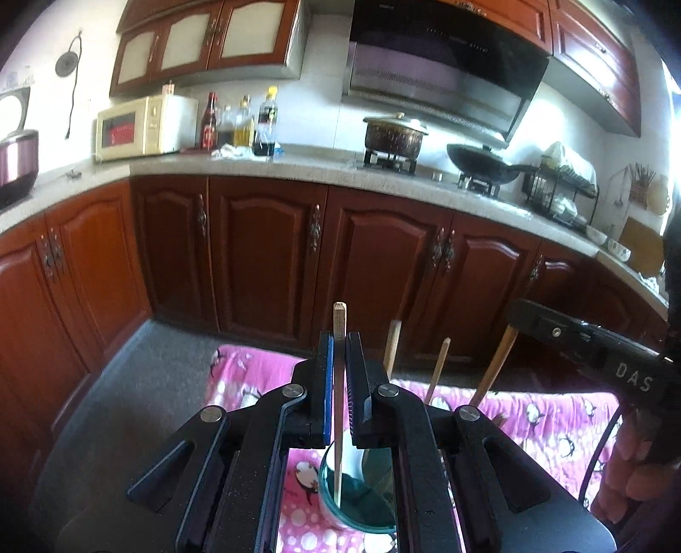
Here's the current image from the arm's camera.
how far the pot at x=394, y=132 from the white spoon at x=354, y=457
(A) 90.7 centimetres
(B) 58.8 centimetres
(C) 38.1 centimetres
(A) 90.7 centimetres

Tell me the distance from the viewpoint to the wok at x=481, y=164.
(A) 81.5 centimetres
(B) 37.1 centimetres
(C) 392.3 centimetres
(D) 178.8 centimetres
(A) 81.5 centimetres

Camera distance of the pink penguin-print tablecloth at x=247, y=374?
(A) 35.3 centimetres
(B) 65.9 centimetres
(A) 35.3 centimetres

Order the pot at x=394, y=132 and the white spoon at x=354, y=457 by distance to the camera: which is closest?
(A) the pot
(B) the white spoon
(B) the white spoon

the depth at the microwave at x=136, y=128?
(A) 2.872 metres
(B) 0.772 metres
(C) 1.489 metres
(B) 0.772 metres

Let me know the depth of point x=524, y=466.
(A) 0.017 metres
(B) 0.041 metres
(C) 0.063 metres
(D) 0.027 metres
(B) 0.041 metres

